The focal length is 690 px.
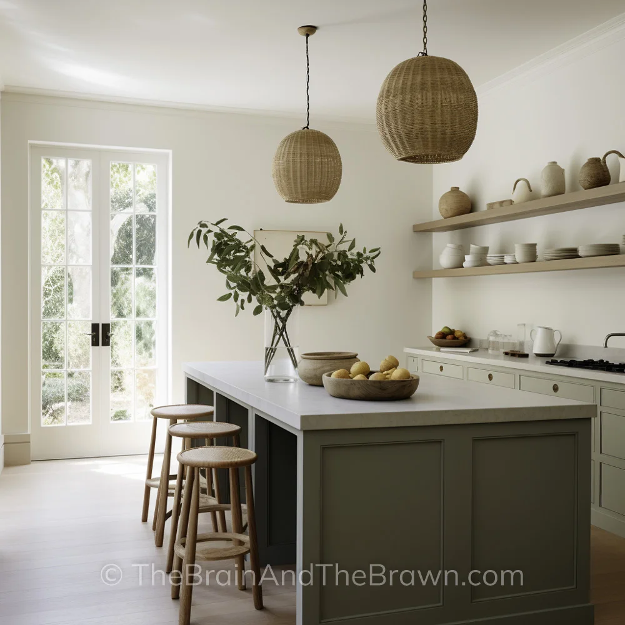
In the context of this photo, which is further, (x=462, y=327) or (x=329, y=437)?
(x=462, y=327)

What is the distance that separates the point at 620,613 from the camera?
2.70 m

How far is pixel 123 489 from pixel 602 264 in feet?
10.8

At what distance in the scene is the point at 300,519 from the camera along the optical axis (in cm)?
224

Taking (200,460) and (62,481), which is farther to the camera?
(62,481)

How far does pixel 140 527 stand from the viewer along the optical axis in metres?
3.74

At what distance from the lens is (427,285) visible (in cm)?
637

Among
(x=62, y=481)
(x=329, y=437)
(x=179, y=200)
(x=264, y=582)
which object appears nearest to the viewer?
(x=329, y=437)

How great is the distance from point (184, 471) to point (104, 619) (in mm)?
677

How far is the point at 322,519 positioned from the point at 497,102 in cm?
407

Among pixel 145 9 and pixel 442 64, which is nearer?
pixel 442 64

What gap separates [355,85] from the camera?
5.19 metres

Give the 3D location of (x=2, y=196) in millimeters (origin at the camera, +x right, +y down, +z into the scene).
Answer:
(-2335, -872, 5215)

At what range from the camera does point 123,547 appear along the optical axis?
3418 millimetres

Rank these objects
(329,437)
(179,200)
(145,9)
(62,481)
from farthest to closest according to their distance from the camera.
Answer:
(179,200) → (62,481) → (145,9) → (329,437)

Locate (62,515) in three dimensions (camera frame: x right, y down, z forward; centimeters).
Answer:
(-143, 116, 396)

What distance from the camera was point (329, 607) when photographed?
2.25 metres

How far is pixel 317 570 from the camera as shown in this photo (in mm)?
2223

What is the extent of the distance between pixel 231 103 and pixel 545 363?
3.22m

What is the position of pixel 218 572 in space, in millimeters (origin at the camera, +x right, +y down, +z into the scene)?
(-426, 1176, 3139)

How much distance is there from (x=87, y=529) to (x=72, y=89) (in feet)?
10.9

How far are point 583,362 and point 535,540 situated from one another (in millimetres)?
1800

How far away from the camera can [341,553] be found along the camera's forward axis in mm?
2266
